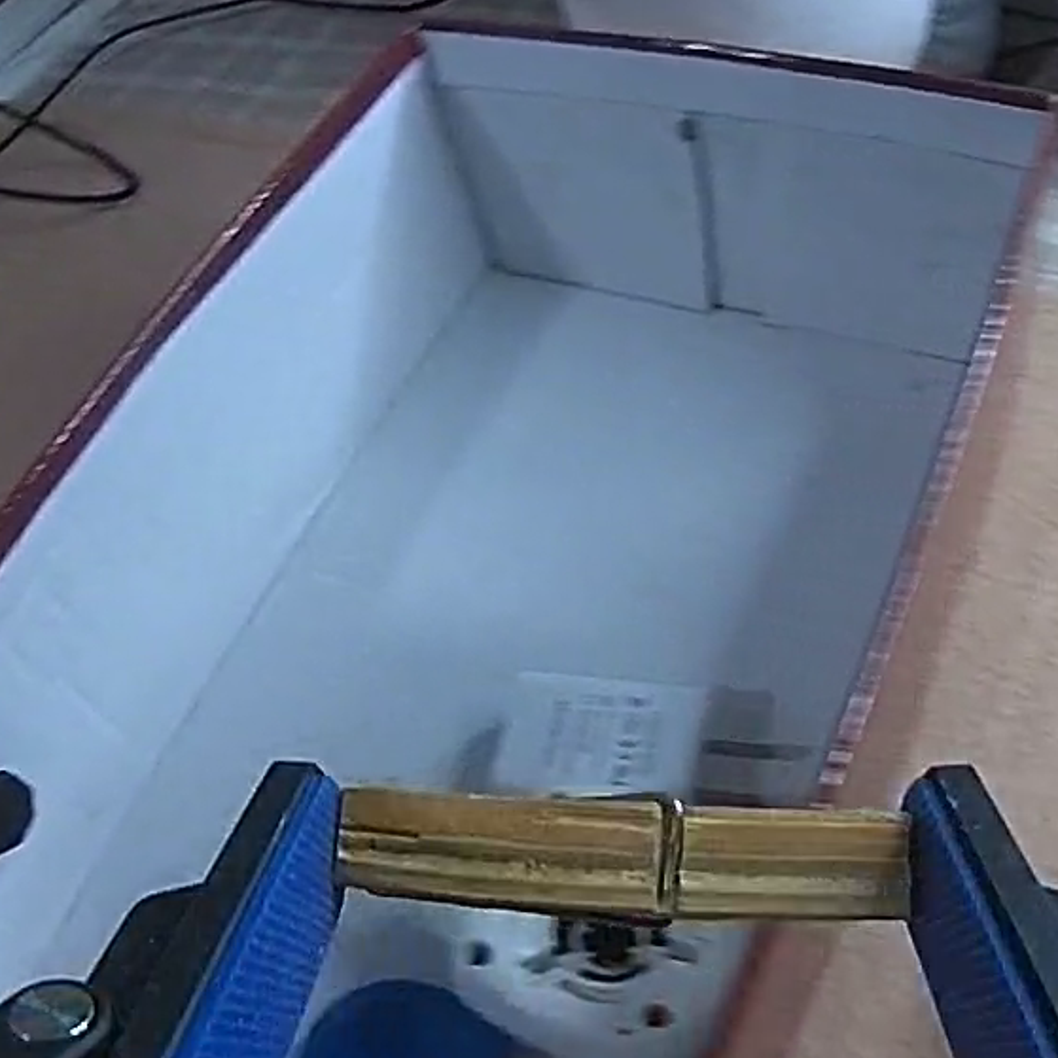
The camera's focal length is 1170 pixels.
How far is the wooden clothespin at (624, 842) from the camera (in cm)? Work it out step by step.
Physical span ≈ 1.2 cm
Edges: (621, 919), (626, 796)
Apparent span = √((626 - 621)² + (919 - 796)²) = 123 px
Depth = focal length · physical span / apparent span = 1170 · 1.2 / 123 = 11.4 cm
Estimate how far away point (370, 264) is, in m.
0.346
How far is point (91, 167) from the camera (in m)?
0.515
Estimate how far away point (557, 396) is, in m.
0.372
